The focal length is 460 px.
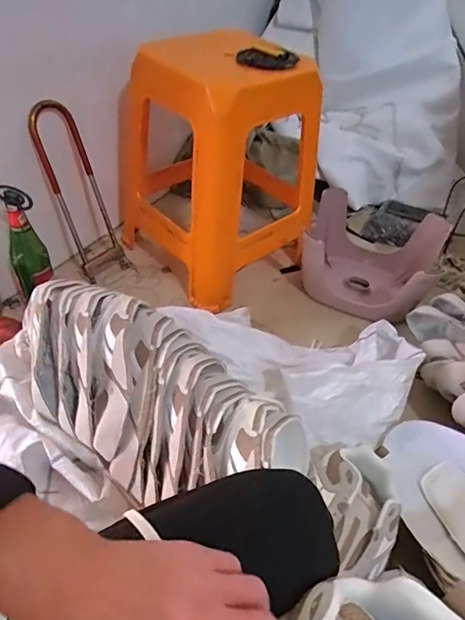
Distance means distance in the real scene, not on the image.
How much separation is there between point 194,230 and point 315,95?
360 mm

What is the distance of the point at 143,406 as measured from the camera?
61.2cm

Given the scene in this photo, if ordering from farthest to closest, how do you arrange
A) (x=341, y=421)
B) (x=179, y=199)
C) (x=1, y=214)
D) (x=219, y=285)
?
1. (x=179, y=199)
2. (x=219, y=285)
3. (x=1, y=214)
4. (x=341, y=421)

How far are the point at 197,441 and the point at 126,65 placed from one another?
72.5 cm

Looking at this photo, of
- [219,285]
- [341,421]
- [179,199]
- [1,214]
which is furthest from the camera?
[179,199]

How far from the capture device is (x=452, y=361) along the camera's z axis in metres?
0.837

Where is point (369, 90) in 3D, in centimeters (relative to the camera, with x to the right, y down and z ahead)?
(40.3, -64.9, 135.0)

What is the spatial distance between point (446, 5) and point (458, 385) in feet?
3.607

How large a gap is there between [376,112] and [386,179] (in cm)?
18.7

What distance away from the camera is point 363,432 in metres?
0.751

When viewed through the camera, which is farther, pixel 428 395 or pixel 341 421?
pixel 428 395

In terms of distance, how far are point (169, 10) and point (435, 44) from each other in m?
0.903

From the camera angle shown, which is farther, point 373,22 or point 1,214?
point 373,22

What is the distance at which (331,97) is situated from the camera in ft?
4.521

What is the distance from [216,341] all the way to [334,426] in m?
0.241

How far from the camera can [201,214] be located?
0.944 meters

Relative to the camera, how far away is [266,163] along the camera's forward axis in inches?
48.02

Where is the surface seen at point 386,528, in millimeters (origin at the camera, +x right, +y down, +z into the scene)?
(209, 296, 618)

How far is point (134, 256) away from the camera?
1.093 metres

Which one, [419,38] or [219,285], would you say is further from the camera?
[419,38]

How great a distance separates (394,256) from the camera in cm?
111.6

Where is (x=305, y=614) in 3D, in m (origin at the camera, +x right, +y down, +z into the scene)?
(0.045, 0.187, 0.281)

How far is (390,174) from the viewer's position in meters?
1.336
